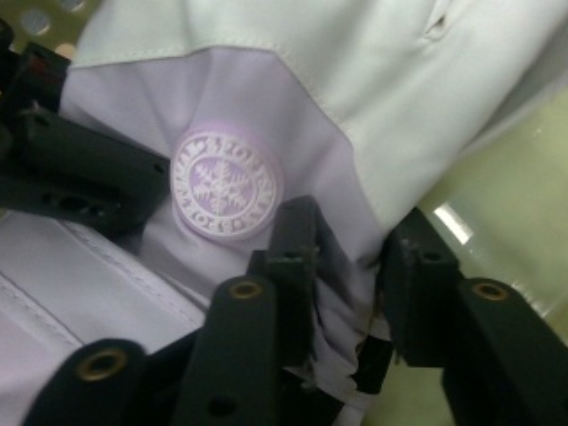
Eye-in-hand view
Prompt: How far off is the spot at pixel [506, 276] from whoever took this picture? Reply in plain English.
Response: Seen from the camera, the spot at pixel [506, 276] lies at a depth of 0.141 m.

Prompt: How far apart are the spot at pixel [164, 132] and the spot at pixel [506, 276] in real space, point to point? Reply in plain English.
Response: The actual distance between the spot at pixel [164, 132] and the spot at pixel [506, 276] is close to 0.130 m.

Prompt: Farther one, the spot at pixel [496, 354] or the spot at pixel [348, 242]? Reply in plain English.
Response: Checking the spot at pixel [496, 354] against the spot at pixel [348, 242], the farther from the camera turns out to be the spot at pixel [348, 242].

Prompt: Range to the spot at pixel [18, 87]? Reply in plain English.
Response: Relative to the camera, the spot at pixel [18, 87] sits at a depth of 0.096 m.

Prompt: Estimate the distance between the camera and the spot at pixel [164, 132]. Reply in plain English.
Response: Relative to the camera, the spot at pixel [164, 132] sits at a depth of 0.091 m.

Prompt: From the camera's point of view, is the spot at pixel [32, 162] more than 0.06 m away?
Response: yes

